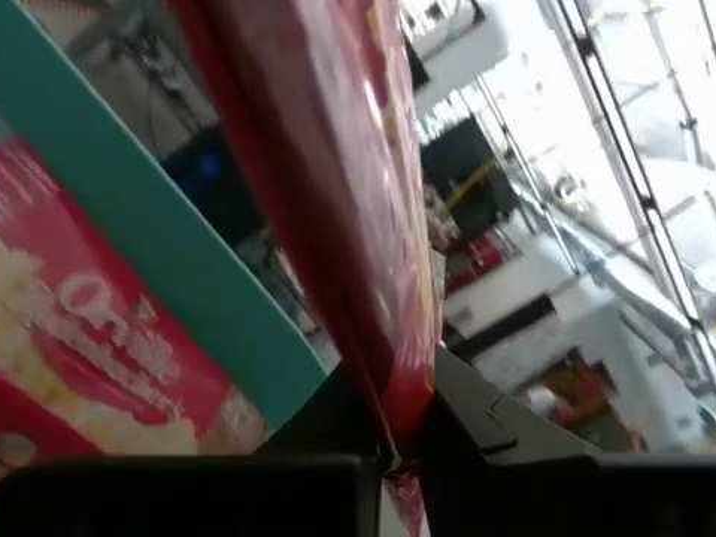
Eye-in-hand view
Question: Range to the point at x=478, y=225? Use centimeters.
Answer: 248.0 centimeters

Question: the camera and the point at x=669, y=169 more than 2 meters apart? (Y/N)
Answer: Y

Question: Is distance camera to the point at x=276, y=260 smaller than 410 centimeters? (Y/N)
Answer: Y

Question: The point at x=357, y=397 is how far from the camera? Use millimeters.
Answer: 72 millimeters

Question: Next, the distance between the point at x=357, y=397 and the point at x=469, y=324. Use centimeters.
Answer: 511.0 centimeters

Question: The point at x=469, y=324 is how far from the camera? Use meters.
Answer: 5.022 meters

